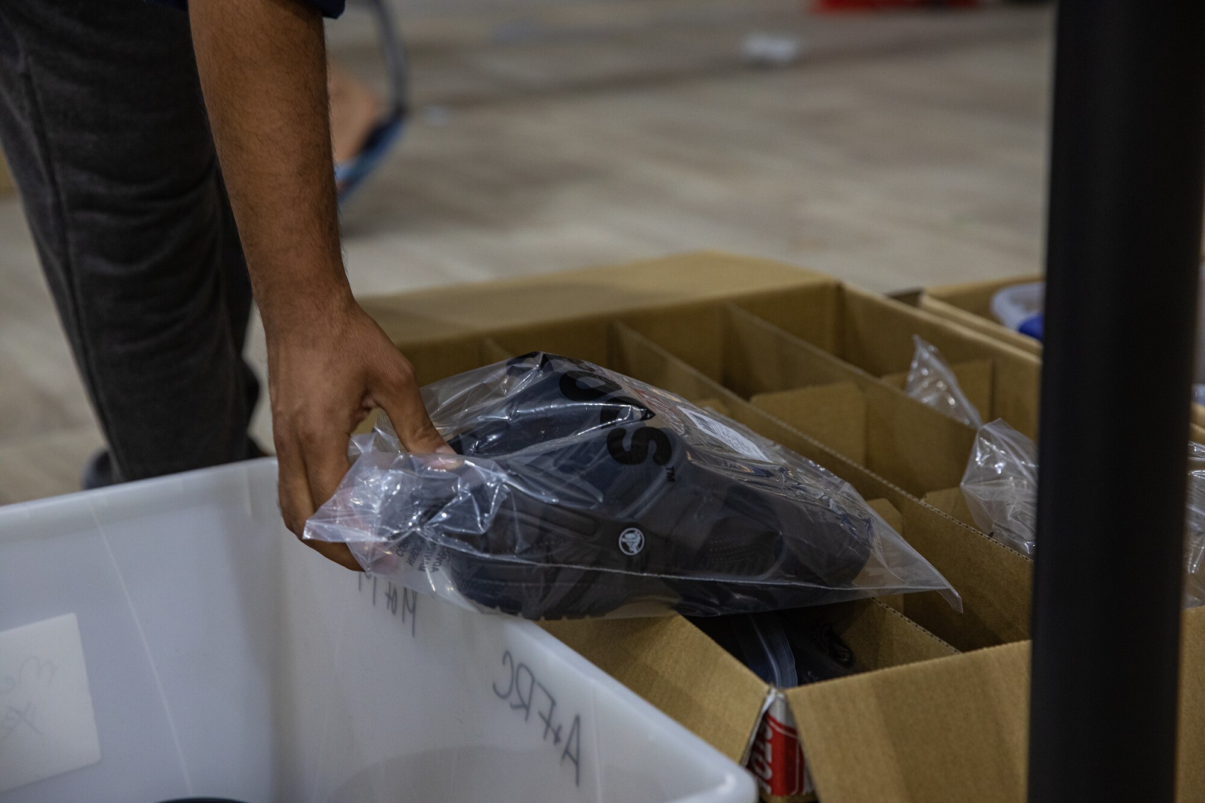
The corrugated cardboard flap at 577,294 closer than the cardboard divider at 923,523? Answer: No
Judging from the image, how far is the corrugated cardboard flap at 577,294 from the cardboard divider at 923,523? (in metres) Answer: 0.50 meters
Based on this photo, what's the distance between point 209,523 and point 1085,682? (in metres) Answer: 0.62 meters
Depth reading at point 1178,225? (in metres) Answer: 0.87 meters
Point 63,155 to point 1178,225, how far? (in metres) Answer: 0.94 meters
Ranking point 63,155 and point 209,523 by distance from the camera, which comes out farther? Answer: Point 63,155
